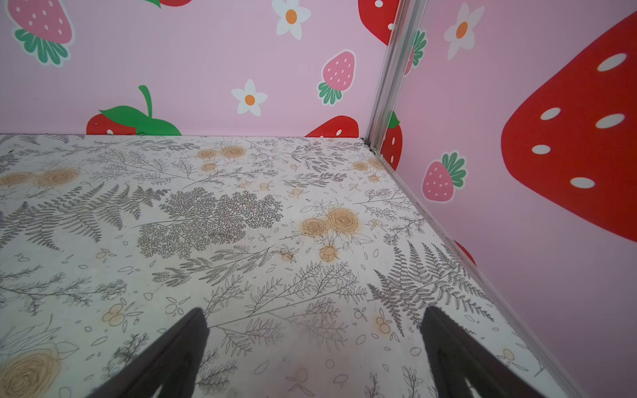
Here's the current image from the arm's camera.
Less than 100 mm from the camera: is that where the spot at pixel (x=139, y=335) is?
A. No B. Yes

A.

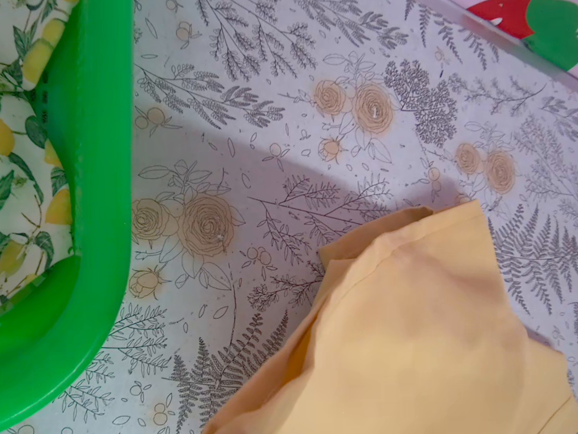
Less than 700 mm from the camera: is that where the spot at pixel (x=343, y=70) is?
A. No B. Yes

B.

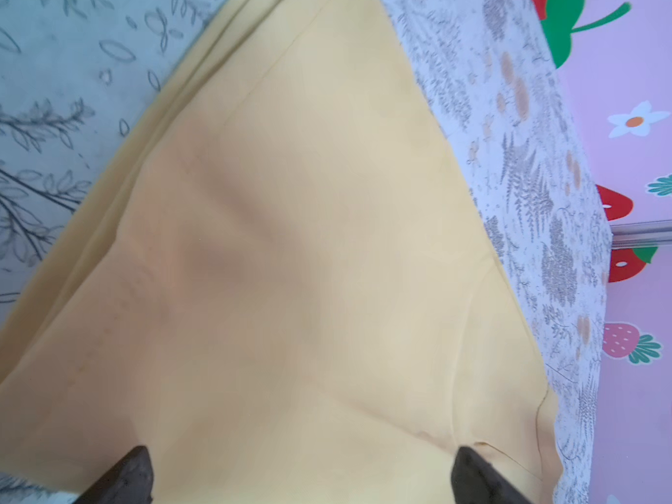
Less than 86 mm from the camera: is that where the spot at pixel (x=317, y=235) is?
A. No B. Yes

A.

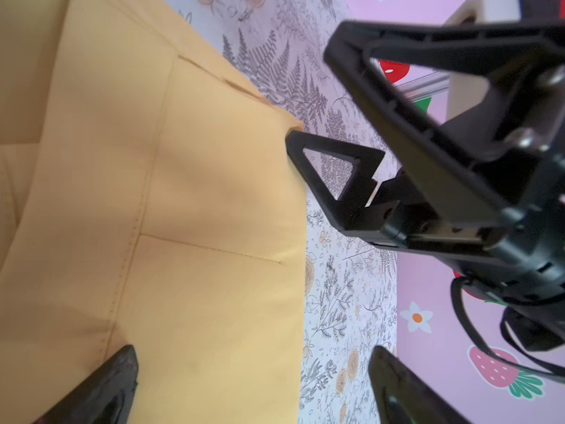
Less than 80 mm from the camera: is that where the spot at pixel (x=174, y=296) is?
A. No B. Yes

A.

